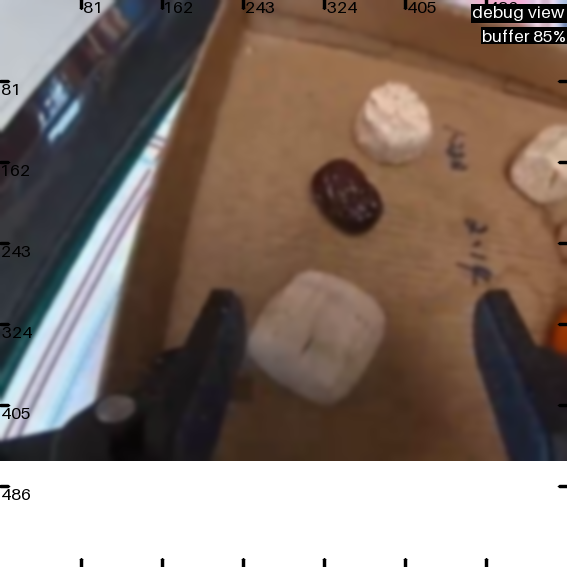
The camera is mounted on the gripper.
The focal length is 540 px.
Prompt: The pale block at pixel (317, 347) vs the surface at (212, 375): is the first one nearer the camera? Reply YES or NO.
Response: NO

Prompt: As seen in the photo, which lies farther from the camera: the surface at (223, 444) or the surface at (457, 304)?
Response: surface at (457, 304)

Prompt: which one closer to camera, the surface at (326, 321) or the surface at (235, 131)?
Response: surface at (326, 321)

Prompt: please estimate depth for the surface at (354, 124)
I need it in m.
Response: 0.206

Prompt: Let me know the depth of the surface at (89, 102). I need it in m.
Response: 0.207

